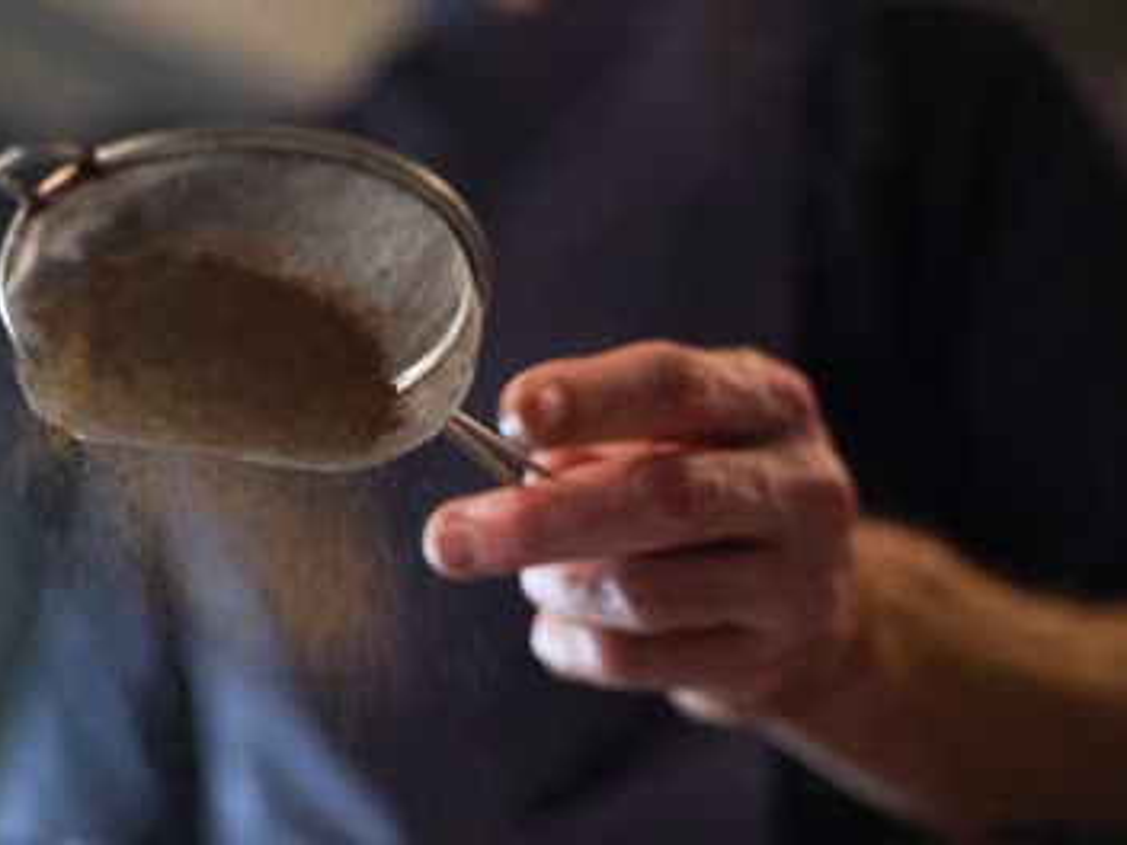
Find the depth of the sieve seen at x=283, y=235. Write numbers in words.
Four hundred eighty-two millimetres
